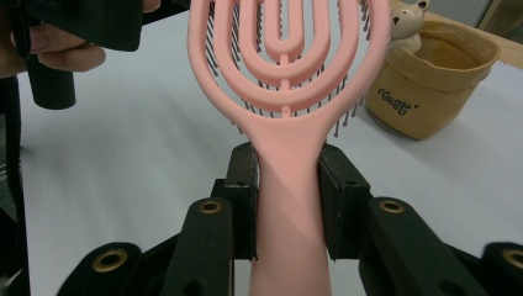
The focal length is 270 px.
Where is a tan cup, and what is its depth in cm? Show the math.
Pixel: (427, 80)
Opposite edges: (395, 49), (465, 101)
Span in pixels = √((465 - 395)² + (101 - 49)²) = 87 px
True span ≈ 7.0 cm
Distance = focal length · true span / span in pixels = 270 · 7.0 / 87 = 21.7 cm
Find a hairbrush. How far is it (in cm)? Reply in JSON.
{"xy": [278, 80], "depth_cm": 8.8}
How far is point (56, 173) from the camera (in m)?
0.255
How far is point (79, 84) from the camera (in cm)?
34.7
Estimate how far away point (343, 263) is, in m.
0.185
